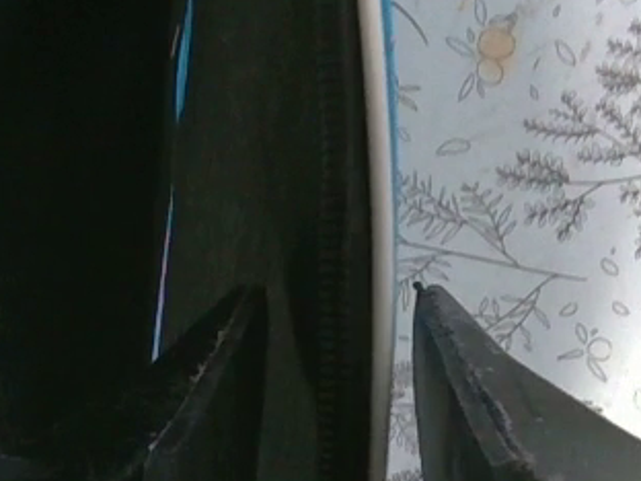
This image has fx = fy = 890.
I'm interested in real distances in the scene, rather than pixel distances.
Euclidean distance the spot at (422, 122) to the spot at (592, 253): 76 mm
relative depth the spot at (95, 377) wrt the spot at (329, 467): 74 mm
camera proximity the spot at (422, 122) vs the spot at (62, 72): the spot at (62, 72)
